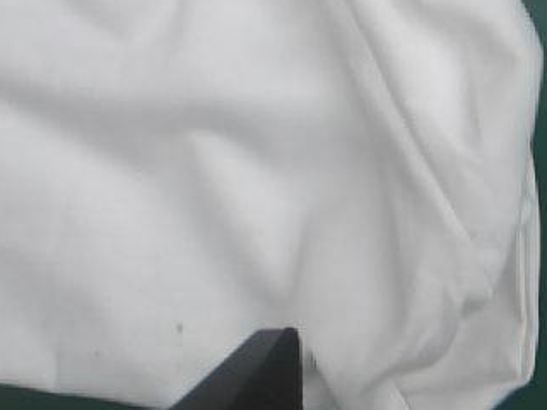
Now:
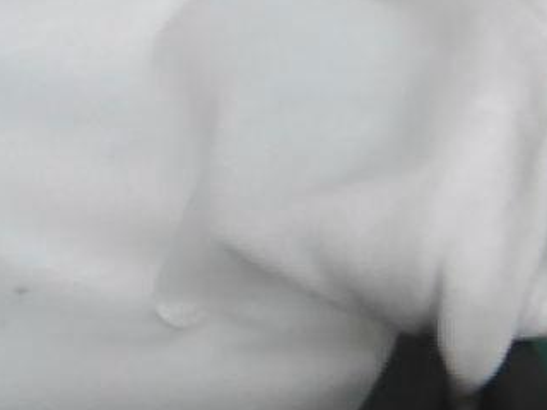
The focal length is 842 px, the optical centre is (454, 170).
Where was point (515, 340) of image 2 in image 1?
on the gripper
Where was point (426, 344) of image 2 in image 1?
on the gripper
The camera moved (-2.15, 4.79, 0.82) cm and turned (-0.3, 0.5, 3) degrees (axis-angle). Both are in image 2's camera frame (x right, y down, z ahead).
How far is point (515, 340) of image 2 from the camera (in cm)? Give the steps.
In image 1: it moves with the camera, so can't triangulate
Estimated depth ≈ 11.5 cm
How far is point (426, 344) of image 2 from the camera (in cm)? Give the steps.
In image 1: it moves with the camera, so can't triangulate
Estimated depth ≈ 11.3 cm
